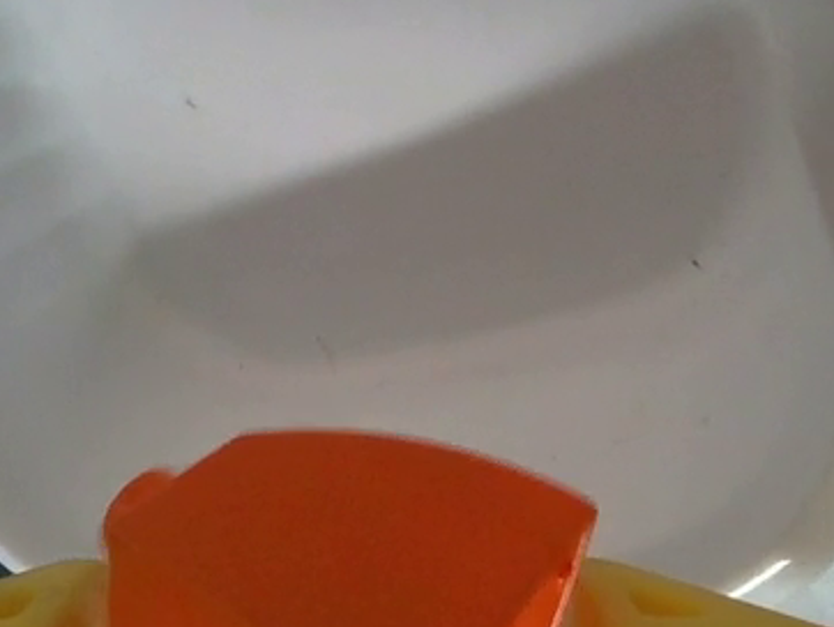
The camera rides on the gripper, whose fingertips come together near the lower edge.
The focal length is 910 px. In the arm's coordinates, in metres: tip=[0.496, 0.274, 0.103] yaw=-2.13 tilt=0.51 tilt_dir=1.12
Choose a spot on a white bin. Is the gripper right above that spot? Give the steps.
White bin: pixel (277, 44)
Where the gripper would land: (329, 603)
Offset right in the picture ≈ -0.057 m
Offset up in the picture ≈ 0.030 m
Picture right, in the arm's axes = (cos(yaw), sin(yaw)) = (cos(-2.13), sin(-2.13)) = (-0.531, -0.848)
Picture up, in the arm's axes = (-sin(yaw), cos(yaw)) = (0.848, -0.531)
Move = offset right × picture right + offset up × picture up = -0.057 × (-0.531, -0.848) + 0.030 × (0.848, -0.531) = (0.056, 0.032) m
Target = tip + move = (0.496, 0.274) + (0.056, 0.032) = (0.552, 0.306) m
Length of the move = √(0.056² + 0.032²) = 0.064 m
Lined up (within 0.02 m)? 0.064 ≥ 0.02, so no
